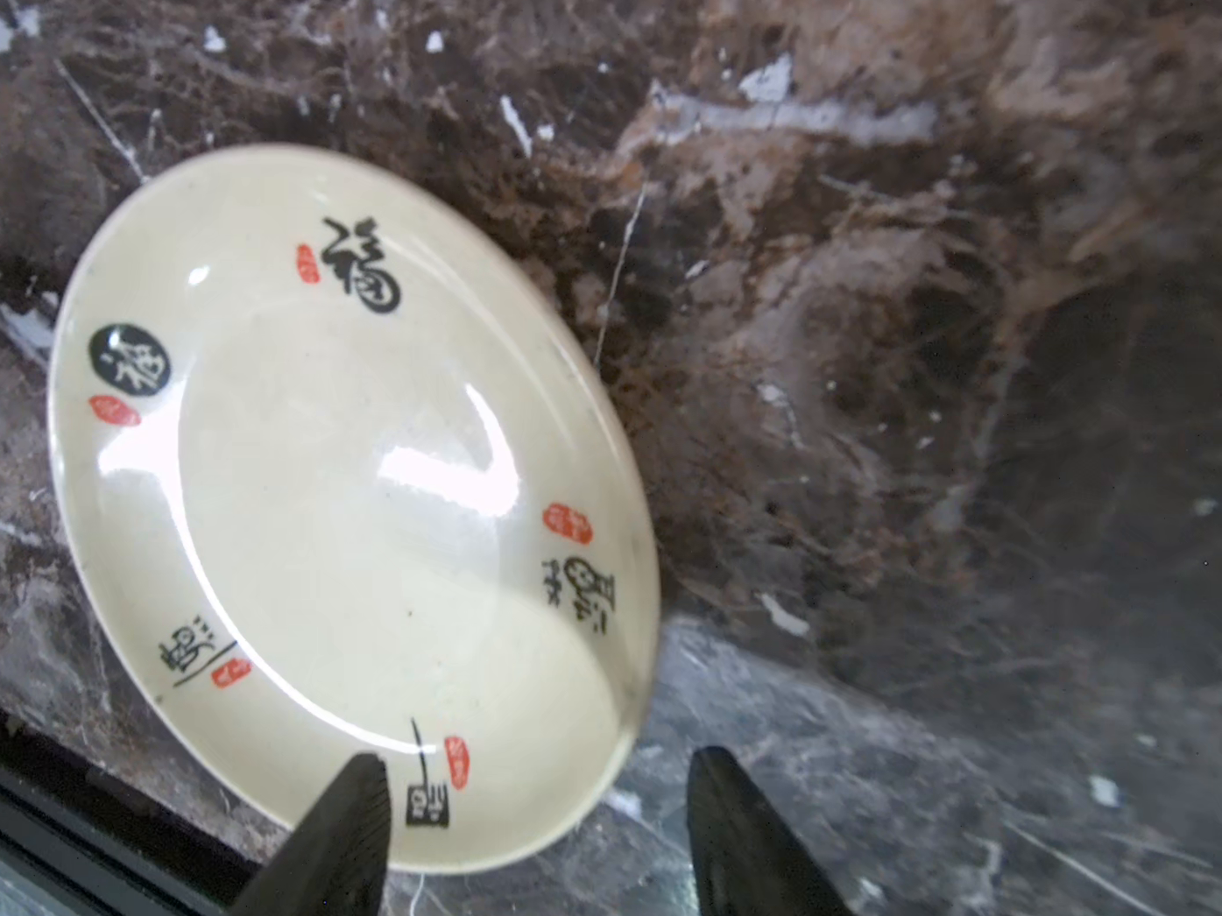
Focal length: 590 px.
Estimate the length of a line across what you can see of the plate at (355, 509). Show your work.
True size ≈ 14.6 cm
Opposite edges: (180, 163), (527, 856)
Size in pixels = √((527 - 180)² + (856 - 163)²) = 775 px
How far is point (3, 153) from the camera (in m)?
0.150
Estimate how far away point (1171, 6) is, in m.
0.074
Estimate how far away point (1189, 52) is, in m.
0.075
